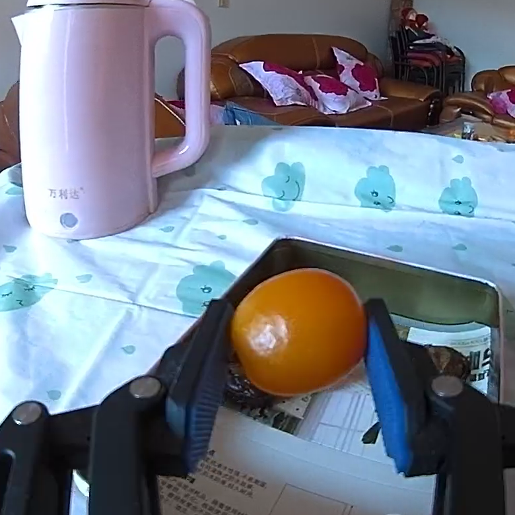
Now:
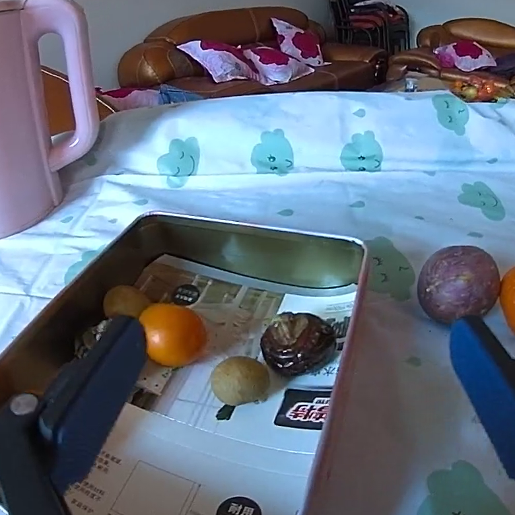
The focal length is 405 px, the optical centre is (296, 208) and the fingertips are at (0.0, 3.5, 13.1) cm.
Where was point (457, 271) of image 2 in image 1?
out of view
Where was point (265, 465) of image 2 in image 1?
[414, 486]
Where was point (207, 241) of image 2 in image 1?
[334, 270]
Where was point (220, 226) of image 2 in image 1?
[359, 257]
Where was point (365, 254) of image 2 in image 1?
[499, 296]
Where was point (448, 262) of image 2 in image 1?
out of view
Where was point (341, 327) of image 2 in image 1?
[472, 360]
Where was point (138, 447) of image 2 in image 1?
[284, 471]
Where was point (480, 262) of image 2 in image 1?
out of view
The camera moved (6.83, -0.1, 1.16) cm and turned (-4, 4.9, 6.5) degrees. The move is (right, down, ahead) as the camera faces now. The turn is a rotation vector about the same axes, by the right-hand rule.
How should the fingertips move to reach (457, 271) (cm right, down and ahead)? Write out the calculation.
In image 1: out of view, so can't triangulate
Depth ≈ 20.5 cm
Right of the camera ≈ 8.7 cm
Down from the camera ≈ 3.4 cm
From the fingertips = (right, down, depth) − fingertips = (8.7, 3.4, 20.5) − (0.0, 3.5, 13.1) = (8.7, -0.1, 7.4) cm
Would closing now pinch that exact spot? no
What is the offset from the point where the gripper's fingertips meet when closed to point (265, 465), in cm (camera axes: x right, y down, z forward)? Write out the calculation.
In image 1: (414, 486)
Lens distortion: too large to triangulate
Depth ≈ 15.2 cm
Right of the camera ≈ -1.4 cm
Down from the camera ≈ 11.4 cm
From the fingertips = (right, down, depth) − fingertips = (-1.4, 11.4, 15.2) − (0.0, 3.5, 13.1) = (-1.4, 7.9, 2.1) cm
Would closing now pinch that exact spot? no
